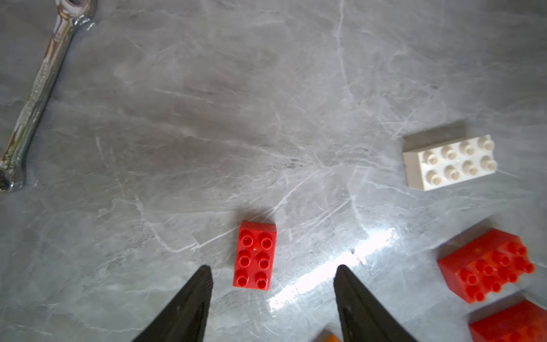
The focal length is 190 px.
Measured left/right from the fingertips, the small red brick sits 0.6 in left.
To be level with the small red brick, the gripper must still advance 2.1 in.
